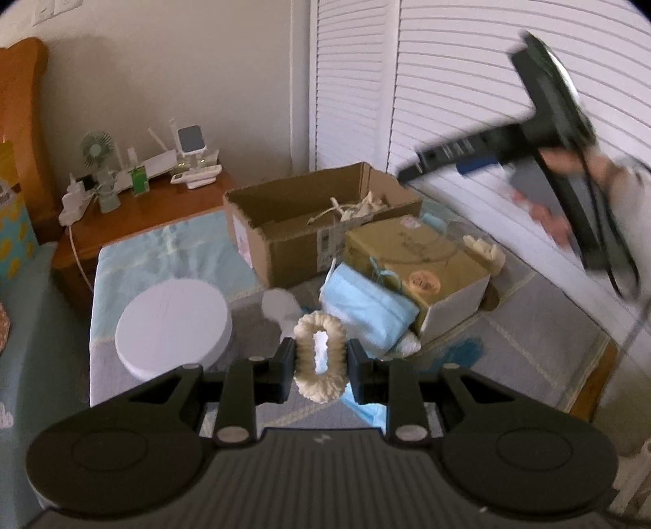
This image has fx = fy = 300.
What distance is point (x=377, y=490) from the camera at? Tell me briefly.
Close to 0.043 meters.
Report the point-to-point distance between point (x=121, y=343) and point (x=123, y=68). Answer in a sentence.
I get 0.881 meters.
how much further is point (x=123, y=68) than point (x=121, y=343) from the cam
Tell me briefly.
Estimated 0.400 meters.
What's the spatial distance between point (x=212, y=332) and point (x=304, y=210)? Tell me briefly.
0.282 meters or so.
